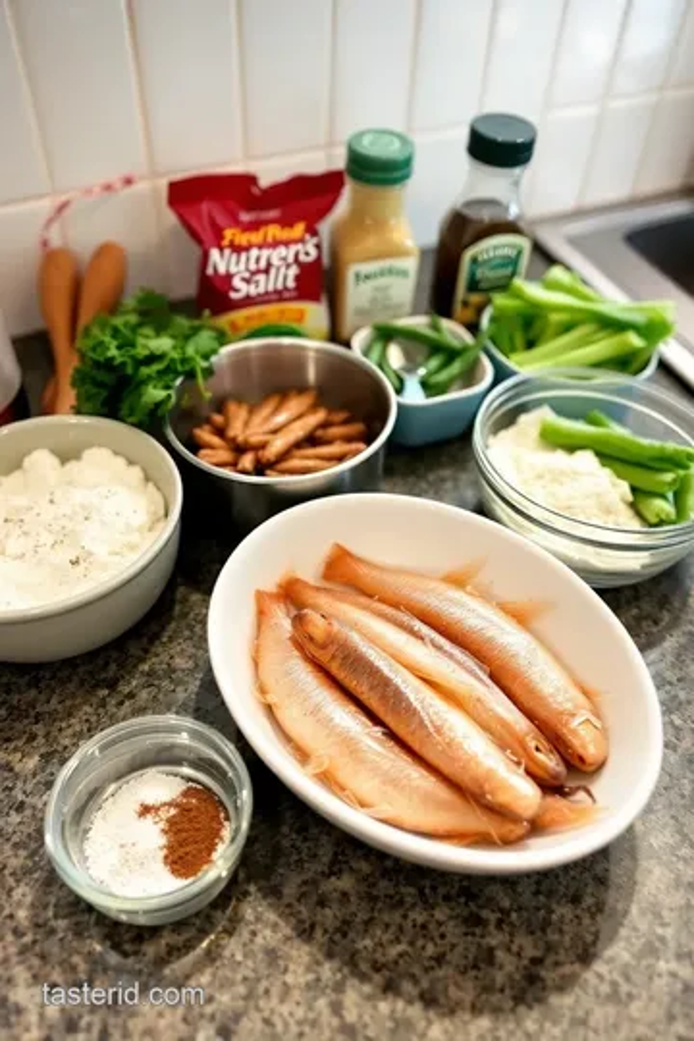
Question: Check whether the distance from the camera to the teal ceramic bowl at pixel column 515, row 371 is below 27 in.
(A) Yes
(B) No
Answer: B

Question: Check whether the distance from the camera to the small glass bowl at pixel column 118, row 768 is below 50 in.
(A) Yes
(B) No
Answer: A

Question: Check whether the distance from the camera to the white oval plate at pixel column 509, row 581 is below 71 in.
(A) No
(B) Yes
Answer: B

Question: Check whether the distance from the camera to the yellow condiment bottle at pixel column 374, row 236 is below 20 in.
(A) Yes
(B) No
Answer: B

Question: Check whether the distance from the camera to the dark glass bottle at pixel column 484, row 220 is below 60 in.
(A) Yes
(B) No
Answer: A

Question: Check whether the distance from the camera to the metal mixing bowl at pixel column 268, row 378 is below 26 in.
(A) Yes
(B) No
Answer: B

